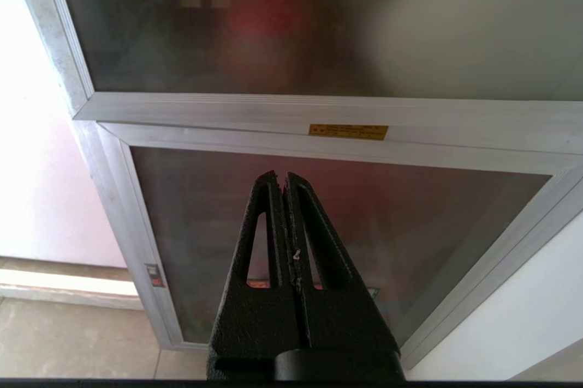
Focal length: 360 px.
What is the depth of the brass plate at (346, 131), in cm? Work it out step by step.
Real size ≈ 8.9 cm
Edges: (308, 131), (386, 133)
Apparent size = √((386 - 308)² + (133 - 131)²) = 78 px
Depth = focal length · real size / apparent size = 360 · 8.9 / 78 = 41.1 cm
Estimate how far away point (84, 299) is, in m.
1.20
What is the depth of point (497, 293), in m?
0.63
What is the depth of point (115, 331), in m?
1.17
